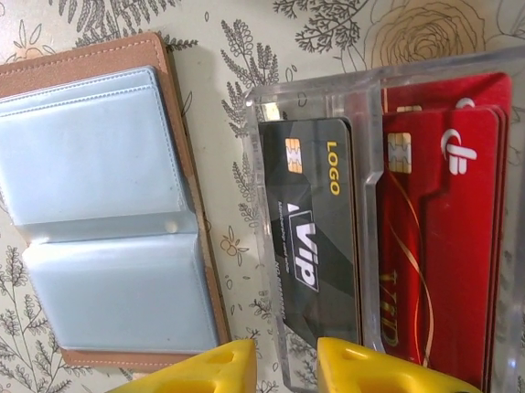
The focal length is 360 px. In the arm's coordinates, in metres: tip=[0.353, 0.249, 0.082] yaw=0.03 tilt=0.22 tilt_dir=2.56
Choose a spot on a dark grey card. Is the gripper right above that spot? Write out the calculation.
Dark grey card: at (316, 247)
Where the gripper would land: (304, 287)
Gap right in the picture ≈ 0.006 m
Gap up in the picture ≈ 0.018 m
Picture right, in the arm's axes = (cos(yaw), sin(yaw)) = (cos(0.03), sin(0.03)) = (1.000, 0.030)
Picture up, in the arm's axes = (-sin(yaw), cos(yaw)) = (-0.030, 1.000)
Move = gap right × picture right + gap up × picture up = 0.006 × (1.000, 0.030) + 0.018 × (-0.030, 1.000) = (0.005, 0.018) m
Target = tip + move = (0.353, 0.249) + (0.005, 0.018) = (0.358, 0.267) m
Length of the move = √(0.005² + 0.018²) = 0.019 m
Lined up (within 0.02 m)? 0.019 < 0.02, so yes
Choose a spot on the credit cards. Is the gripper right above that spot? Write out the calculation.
Credit cards: at (444, 238)
Where the gripper would land: (304, 287)
Gap right in the picture ≈ 0.040 m
Gap up in the picture ≈ 0.029 m
Picture right, in the arm's axes = (cos(yaw), sin(yaw)) = (cos(0.03), sin(0.03)) = (1.000, 0.030)
Picture up, in the arm's axes = (-sin(yaw), cos(yaw)) = (-0.030, 1.000)
Move = gap right × picture right + gap up × picture up = 0.040 × (1.000, 0.030) + 0.029 × (-0.030, 1.000) = (0.039, 0.030) m
Target = tip + move = (0.353, 0.249) + (0.039, 0.030) = (0.392, 0.279) m
Length of the move = √(0.039² + 0.030²) = 0.049 m
Lined up (within 0.02 m)? 0.049 ≥ 0.02, so no
